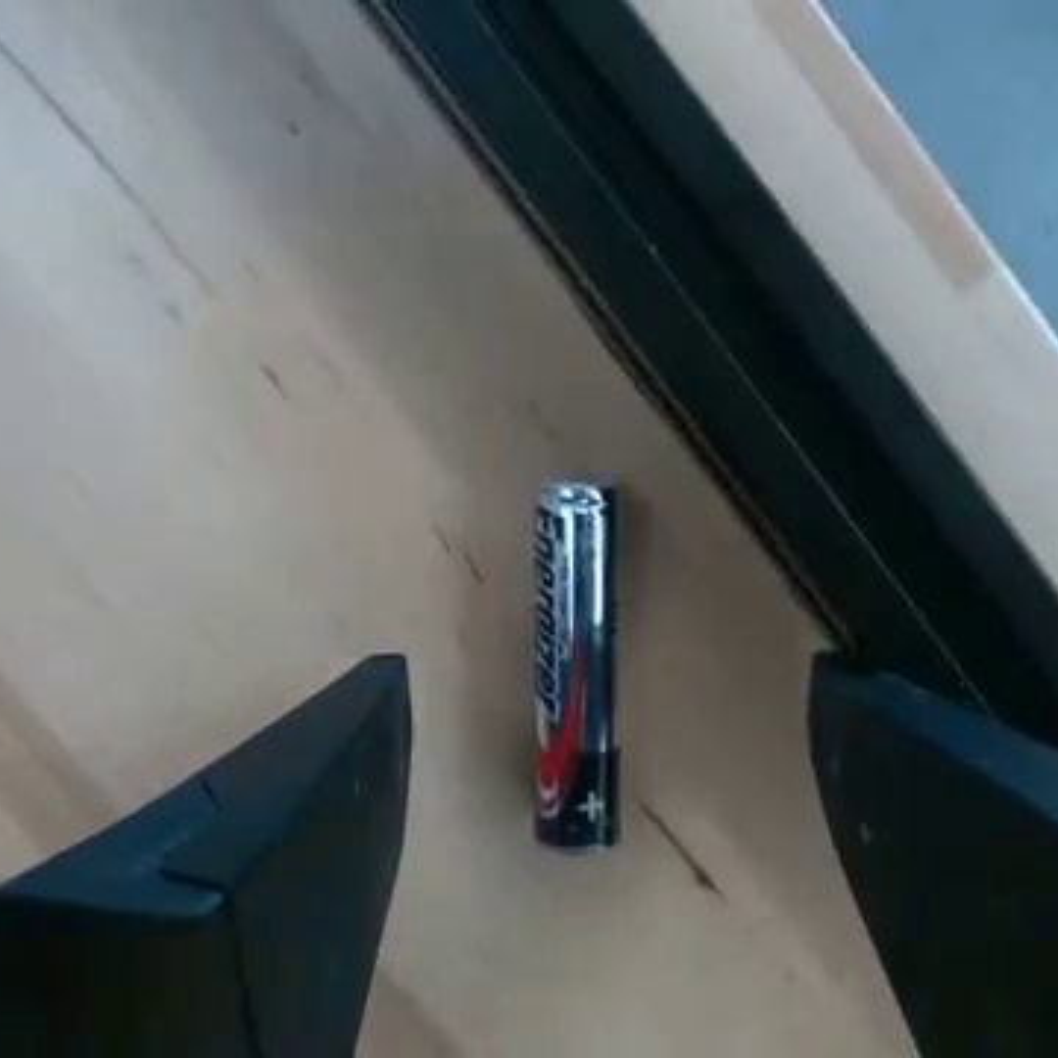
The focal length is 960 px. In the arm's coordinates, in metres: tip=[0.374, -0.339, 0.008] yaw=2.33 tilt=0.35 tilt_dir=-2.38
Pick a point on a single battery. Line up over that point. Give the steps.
Single battery: at (571, 668)
Going straight down, the gripper lands at: (624, 687)
Offset right in the image ≈ -0.006 m
Offset up in the image ≈ 0.002 m
Image right, in the arm's axes = (cos(yaw), sin(yaw)) = (cos(2.33), sin(2.33)) = (-0.688, 0.725)
Image up, in the arm's axes = (-sin(yaw), cos(yaw)) = (-0.725, -0.688)
Move = offset right · image right + offset up · image up = -0.006 · (-0.688, 0.725) + 0.002 · (-0.725, -0.688) = (0.003, -0.006) m
New position = tip + move = (0.374, -0.339) + (0.003, -0.006) = (0.377, -0.345) m
Length of the move = √(0.003² + (-0.006)²) = 0.007 m
Lined up before moving (within 0.02 m)? 0.007 < 0.02, so yes
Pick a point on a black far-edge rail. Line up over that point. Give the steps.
Black far-edge rail: at (709, 351)
Going straight down, the gripper lands at: (624, 687)
Offset right in the image ≈ 0.009 m
Offset up in the image ≈ 0.038 m
Image right, in the arm's axes = (cos(yaw), sin(yaw)) = (cos(2.33), sin(2.33)) = (-0.688, 0.725)
Image up, in the arm's axes = (-sin(yaw), cos(yaw)) = (-0.725, -0.688)
Move = offset right · image right + offset up · image up = 0.009 · (-0.688, 0.725) + 0.038 · (-0.725, -0.688) = (-0.034, -0.020) m
New position = tip + move = (0.374, -0.339) + (-0.034, -0.020) = (0.340, -0.359) m
Length of the move = √((-0.034)² + (-0.020)²) = 0.039 m
Lined up before moving (within 0.02 m)? 0.039 ≥ 0.02, so no
